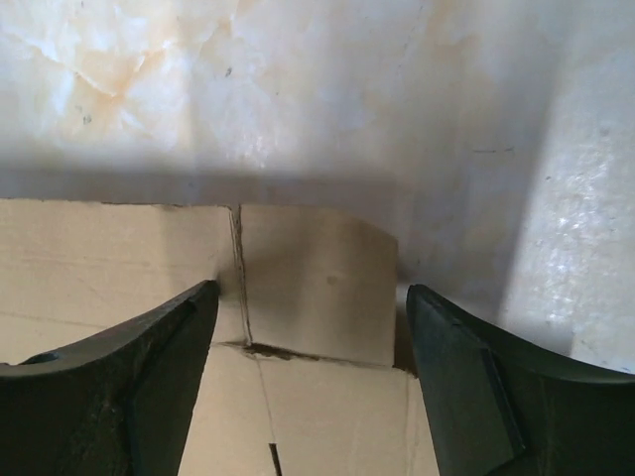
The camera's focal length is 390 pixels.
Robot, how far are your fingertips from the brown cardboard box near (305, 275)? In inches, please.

Approximately 0.3 in.

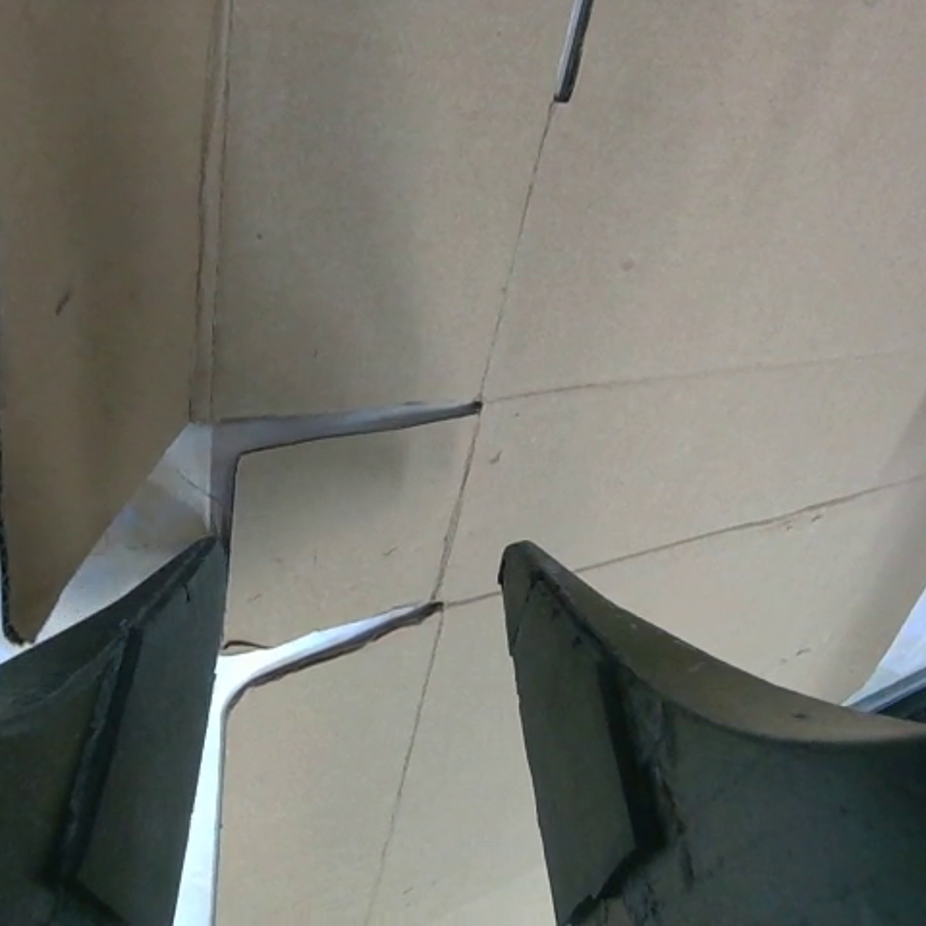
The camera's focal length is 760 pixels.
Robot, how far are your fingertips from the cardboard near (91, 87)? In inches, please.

Approximately 3.7 in.

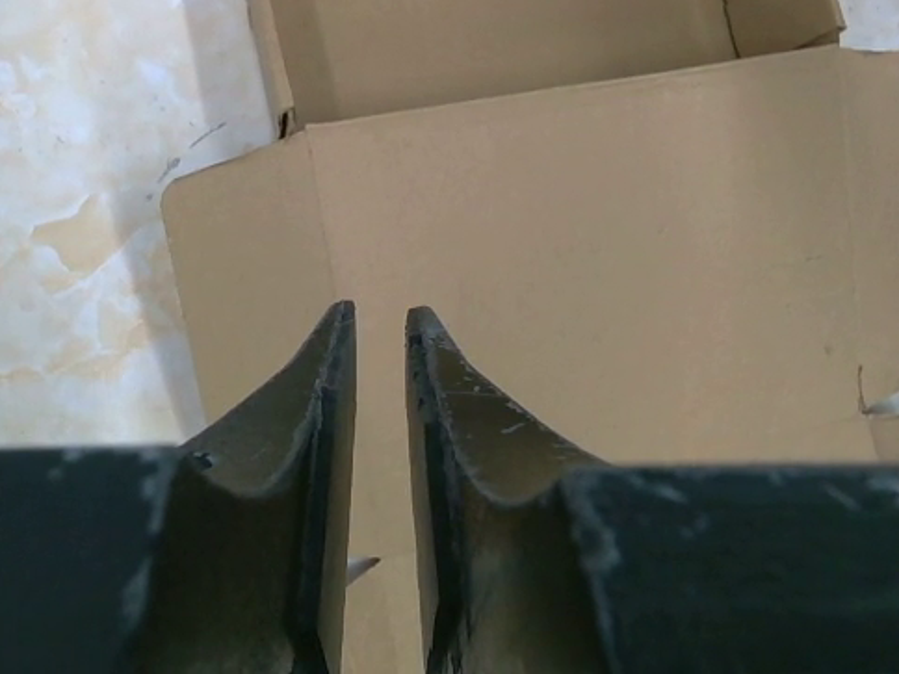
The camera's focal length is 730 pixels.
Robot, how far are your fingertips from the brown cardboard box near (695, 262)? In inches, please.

Approximately 8.6 in.

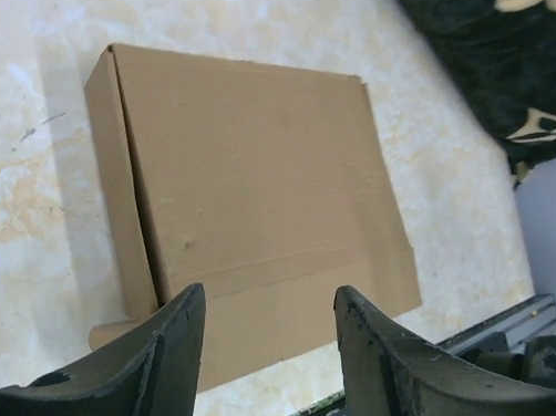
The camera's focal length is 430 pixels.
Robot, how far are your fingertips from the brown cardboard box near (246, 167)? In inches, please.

Approximately 7.8 in.

